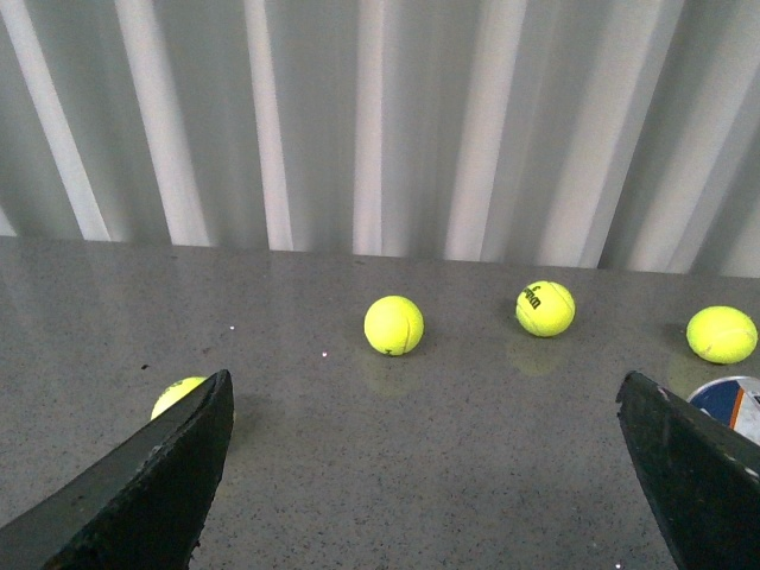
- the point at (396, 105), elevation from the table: 23.1 centimeters
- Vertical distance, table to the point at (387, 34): 31.5 centimeters
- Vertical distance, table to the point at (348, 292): 0.0 centimeters
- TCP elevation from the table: 27.1 centimeters
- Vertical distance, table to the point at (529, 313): 3.8 centimeters
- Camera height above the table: 34.2 centimeters
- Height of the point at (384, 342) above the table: 2.3 centimeters
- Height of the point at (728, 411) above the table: 11.7 centimeters
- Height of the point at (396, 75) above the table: 26.8 centimeters
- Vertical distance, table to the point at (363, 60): 28.3 centimeters
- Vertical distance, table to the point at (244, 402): 0.0 centimeters
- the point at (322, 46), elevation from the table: 29.6 centimeters
